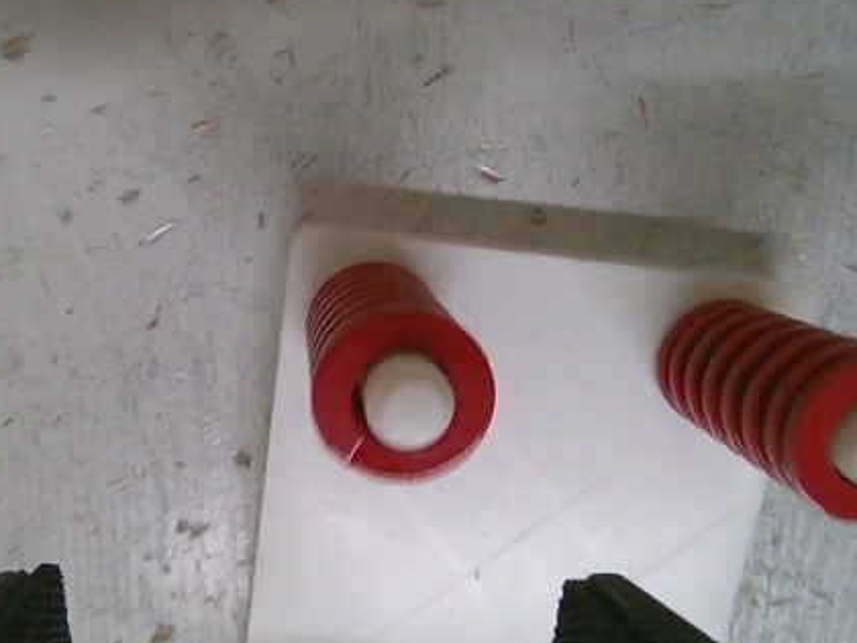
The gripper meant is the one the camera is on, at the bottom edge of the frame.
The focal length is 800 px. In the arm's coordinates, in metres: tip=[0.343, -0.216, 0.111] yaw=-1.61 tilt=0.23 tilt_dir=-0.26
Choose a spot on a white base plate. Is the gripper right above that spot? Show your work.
White base plate: pixel (405, 601)
Where the gripper would land: (302, 403)
Error right in the picture ≈ 0.024 m
Error up in the picture ≈ -0.052 m
Picture right, in the arm's axes = (cos(yaw), sin(yaw)) = (cos(-1.61), sin(-1.61)) = (-0.039, -0.999)
Picture up, in the arm's axes = (-sin(yaw), cos(yaw)) = (0.999, -0.039)
Move = error right × picture right + error up × picture up = 0.024 × (-0.039, -0.999) + (-0.052) × (0.999, -0.039) = (-0.053, -0.022) m
Goal = tip + move = (0.343, -0.216) + (-0.053, -0.022) = (0.290, -0.238) m
Distance to move = √((-0.053)² + (-0.022)²) = 0.057 m
Lined up (within 0.02 m)? 0.057 ≥ 0.02, so no
